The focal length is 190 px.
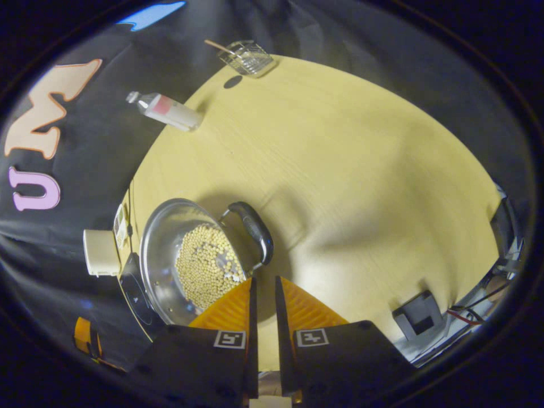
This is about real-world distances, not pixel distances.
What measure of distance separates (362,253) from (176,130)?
53.2 cm

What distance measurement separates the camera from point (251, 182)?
0.271 m

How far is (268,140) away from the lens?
0.879 ft

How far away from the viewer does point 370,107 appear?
198mm

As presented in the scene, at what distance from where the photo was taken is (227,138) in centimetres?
31.2

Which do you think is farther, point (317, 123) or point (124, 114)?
point (124, 114)

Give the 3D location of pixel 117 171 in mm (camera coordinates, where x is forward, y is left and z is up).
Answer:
(455, 537, 134)

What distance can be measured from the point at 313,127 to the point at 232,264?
262 millimetres

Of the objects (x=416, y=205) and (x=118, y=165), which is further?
(x=118, y=165)

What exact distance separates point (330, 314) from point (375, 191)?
0.162 m

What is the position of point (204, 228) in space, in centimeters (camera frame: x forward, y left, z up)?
(29.0, 11.3, -4.7)

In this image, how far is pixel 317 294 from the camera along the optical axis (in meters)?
0.200

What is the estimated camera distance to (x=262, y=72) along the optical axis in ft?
0.964

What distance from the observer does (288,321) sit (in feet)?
0.259

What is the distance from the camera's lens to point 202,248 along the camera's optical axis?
29.2 cm

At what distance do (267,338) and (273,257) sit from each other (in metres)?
0.164

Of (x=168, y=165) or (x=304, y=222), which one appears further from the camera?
(x=168, y=165)

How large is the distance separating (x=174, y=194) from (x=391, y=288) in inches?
17.22

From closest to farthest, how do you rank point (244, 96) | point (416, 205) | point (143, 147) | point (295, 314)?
1. point (295, 314)
2. point (416, 205)
3. point (244, 96)
4. point (143, 147)

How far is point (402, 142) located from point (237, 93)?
0.341 metres

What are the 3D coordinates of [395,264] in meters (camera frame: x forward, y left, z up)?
(0.163, -0.143, -0.077)

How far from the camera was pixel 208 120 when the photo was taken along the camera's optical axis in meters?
0.355

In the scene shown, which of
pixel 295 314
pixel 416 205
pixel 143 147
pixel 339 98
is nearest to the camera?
pixel 295 314
